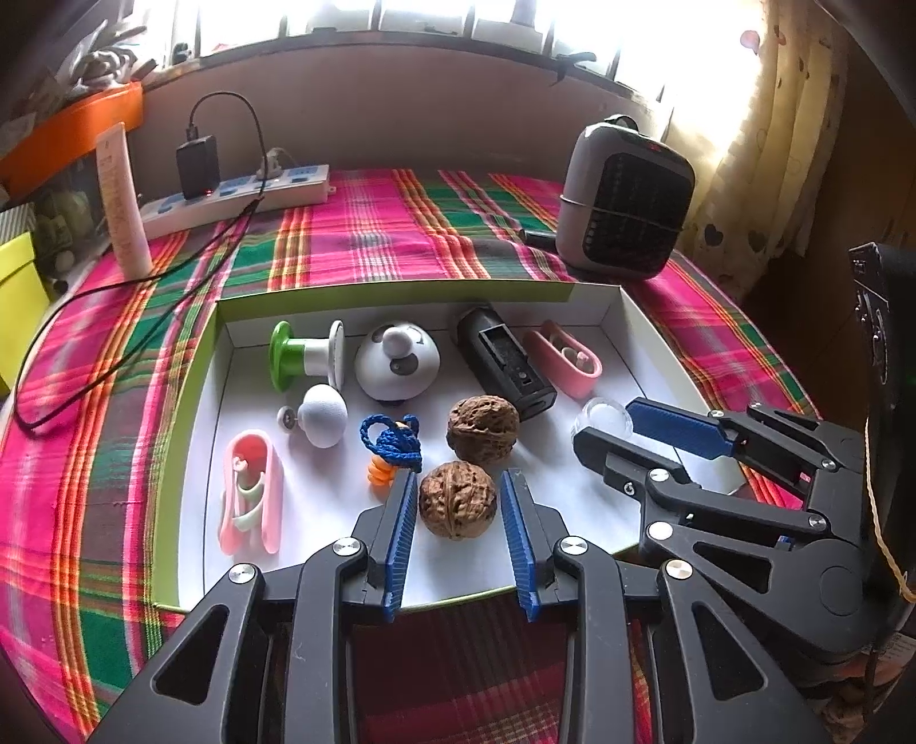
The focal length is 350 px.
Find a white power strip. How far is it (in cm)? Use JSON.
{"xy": [297, 187], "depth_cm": 28.8}
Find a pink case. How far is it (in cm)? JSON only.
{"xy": [577, 383], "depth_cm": 17.7}
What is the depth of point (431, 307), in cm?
18.5
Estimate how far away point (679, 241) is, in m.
0.633
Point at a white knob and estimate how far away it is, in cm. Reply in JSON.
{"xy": [395, 339], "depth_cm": 15.5}
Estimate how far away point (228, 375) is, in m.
0.158
